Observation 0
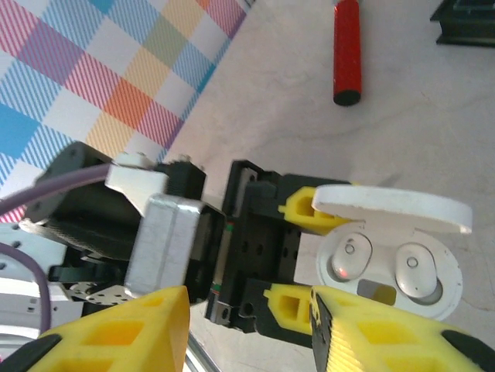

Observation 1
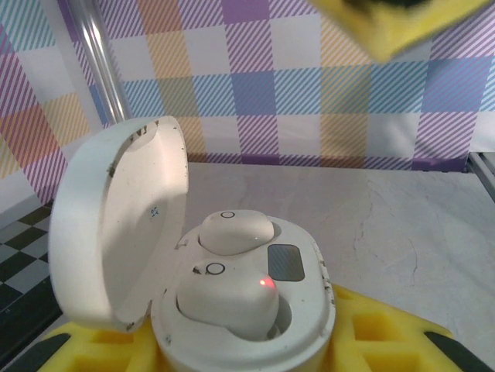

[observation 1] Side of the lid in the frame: left.
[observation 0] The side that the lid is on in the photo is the right.
